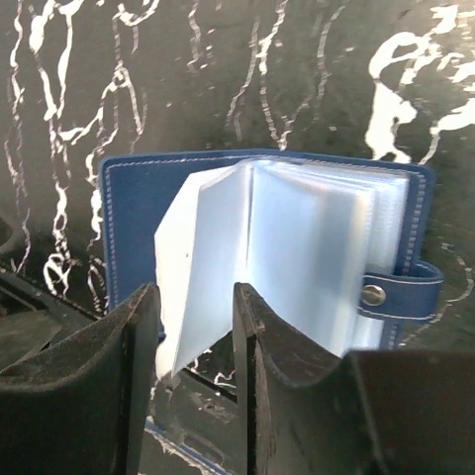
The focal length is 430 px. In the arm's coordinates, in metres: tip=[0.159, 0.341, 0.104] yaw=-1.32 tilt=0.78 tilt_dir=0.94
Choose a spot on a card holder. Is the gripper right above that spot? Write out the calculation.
Card holder: pixel (142, 178)
Where the gripper would land: (274, 241)
Offset right in the image ~ -0.052 m
Offset up in the image ~ 0.031 m
Image right, in the arm's axes = (cos(yaw), sin(yaw)) = (cos(-1.32), sin(-1.32)) = (0.248, -0.969)
Image up, in the arm's axes = (-sin(yaw), cos(yaw)) = (0.969, 0.248)
Move = offset right * image right + offset up * image up = -0.052 * (0.248, -0.969) + 0.031 * (0.969, 0.248) = (0.017, 0.058) m
Target = tip + move = (0.159, 0.341) + (0.017, 0.058) = (0.176, 0.399) m
Distance to move = sqrt(0.017**2 + 0.058**2) = 0.060 m
Lined up (within 0.02 m)? 0.060 >= 0.02, so no
